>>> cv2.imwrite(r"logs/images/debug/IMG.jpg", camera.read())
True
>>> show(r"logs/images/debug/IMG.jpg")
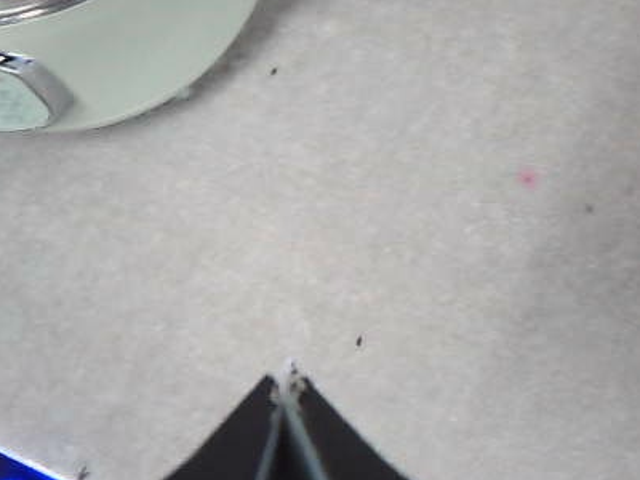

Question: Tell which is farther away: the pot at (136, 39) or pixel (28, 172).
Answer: pixel (28, 172)

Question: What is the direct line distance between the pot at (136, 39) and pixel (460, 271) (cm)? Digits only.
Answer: 21.0

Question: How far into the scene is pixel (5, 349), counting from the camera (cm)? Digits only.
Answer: 39.3

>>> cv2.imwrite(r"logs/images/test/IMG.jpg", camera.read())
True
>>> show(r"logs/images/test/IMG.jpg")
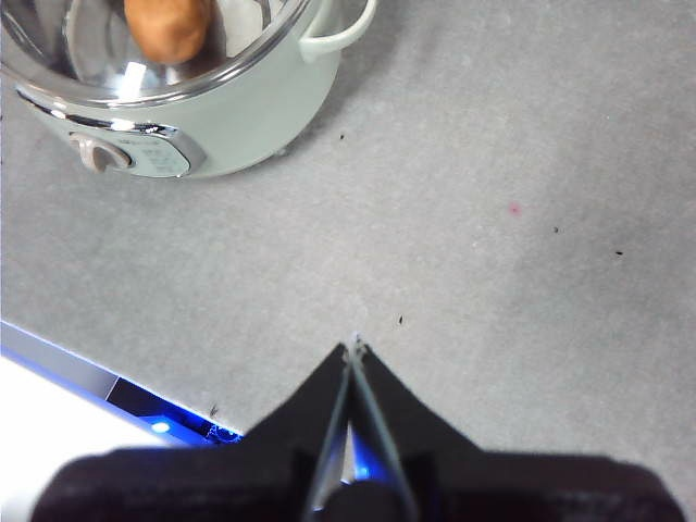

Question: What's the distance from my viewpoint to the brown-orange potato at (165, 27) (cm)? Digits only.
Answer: 33.9

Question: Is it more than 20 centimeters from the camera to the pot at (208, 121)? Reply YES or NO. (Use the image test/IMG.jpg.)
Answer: YES.

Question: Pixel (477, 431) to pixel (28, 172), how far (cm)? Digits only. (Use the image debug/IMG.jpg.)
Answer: 29.2

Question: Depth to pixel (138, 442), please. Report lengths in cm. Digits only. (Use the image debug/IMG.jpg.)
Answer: 38.5

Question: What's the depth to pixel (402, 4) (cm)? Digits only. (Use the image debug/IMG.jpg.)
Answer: 43.9

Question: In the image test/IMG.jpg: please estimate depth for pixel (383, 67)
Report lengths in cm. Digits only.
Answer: 44.0

